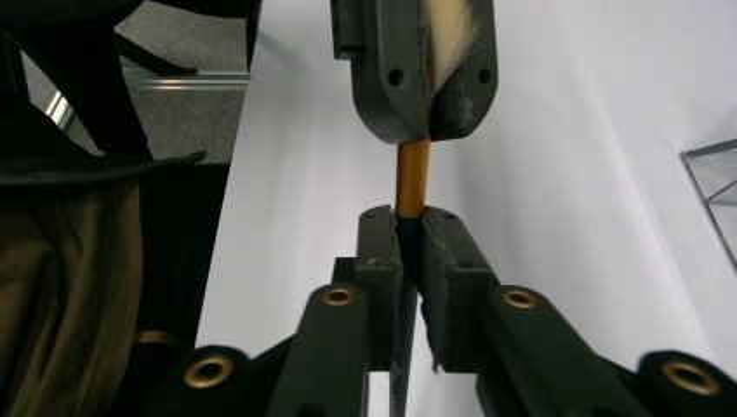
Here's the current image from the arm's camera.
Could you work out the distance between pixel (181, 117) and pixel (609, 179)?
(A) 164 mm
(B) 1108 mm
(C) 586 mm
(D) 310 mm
(B) 1108 mm
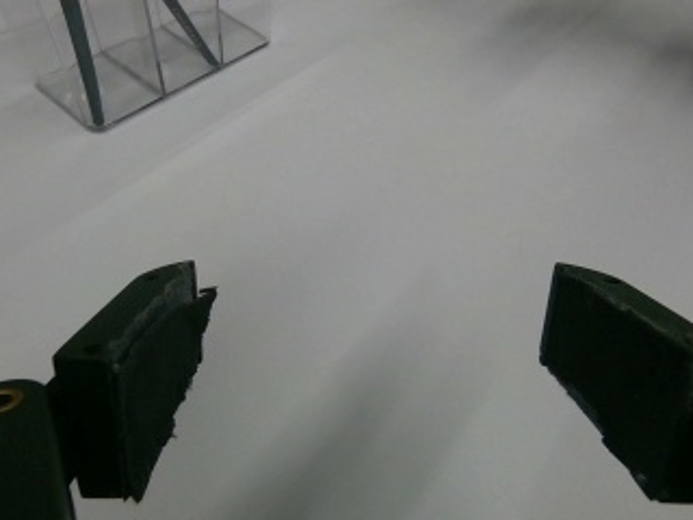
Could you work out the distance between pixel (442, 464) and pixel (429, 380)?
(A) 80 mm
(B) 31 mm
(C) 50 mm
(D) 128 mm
(B) 31 mm
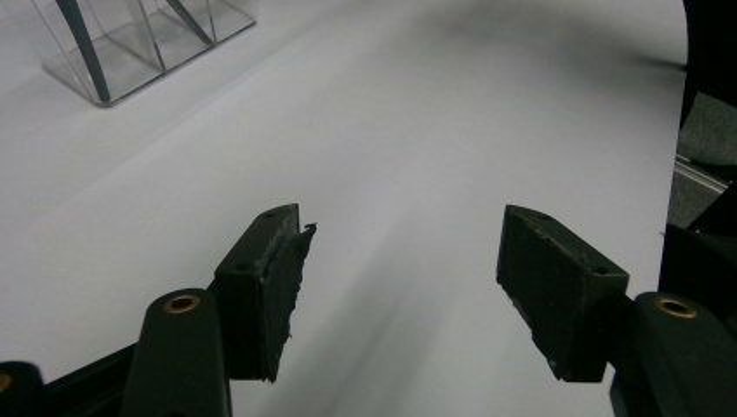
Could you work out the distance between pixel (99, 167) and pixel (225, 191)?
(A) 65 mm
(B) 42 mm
(A) 65 mm
